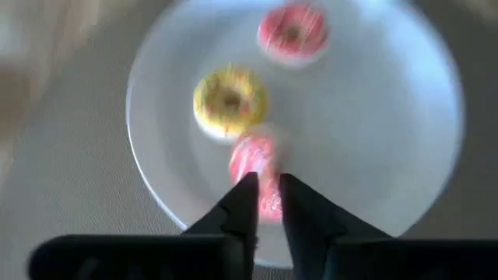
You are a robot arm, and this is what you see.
Give your best guess for how wide the tiny yellow donut at (230, 101) is.
a: 14 millimetres
b: 8 millimetres
c: 48 millimetres
d: 26 millimetres
c
how far the small pink donut at (253, 154) from the tiny yellow donut at (230, 101)
a: 80 millimetres
b: 37 millimetres
c: 17 millimetres
b
What distance is the tiny yellow donut at (230, 101) from the camera at?
a: 157 millimetres
b: 333 millimetres
c: 708 millimetres
a
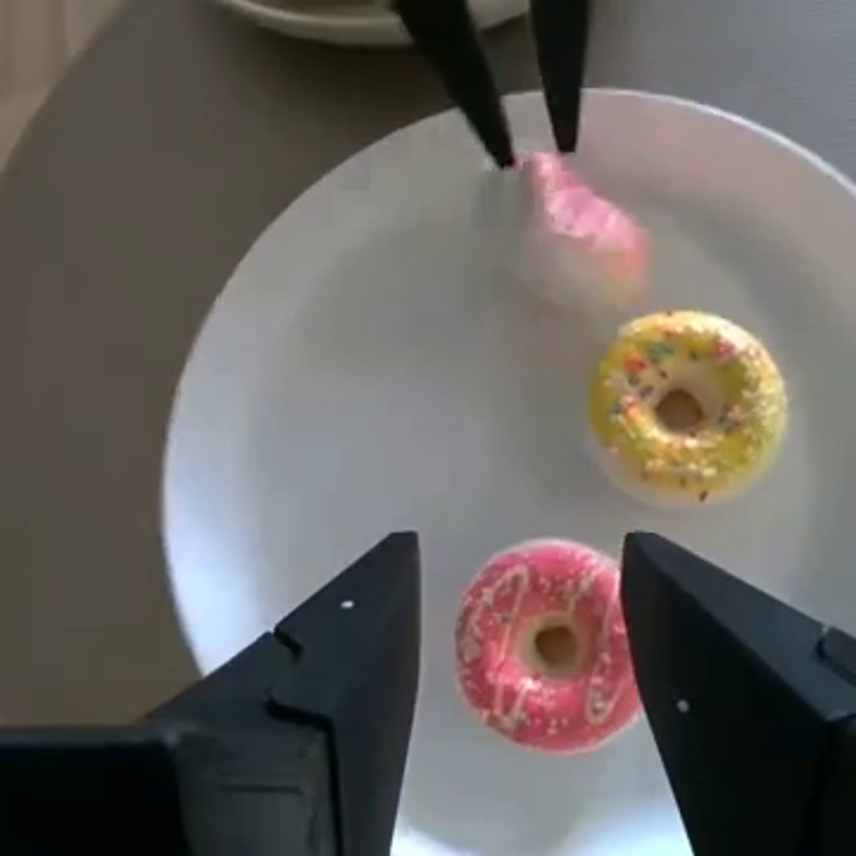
how far the small pink donut at (545, 655) from the tiny yellow donut at (688, 388)
a: 116 millimetres
b: 69 millimetres
b
What distance is the tiny yellow donut at (688, 388) from the camera at?
a: 28 millimetres
b: 53 millimetres
c: 98 millimetres
d: 180 millimetres
d
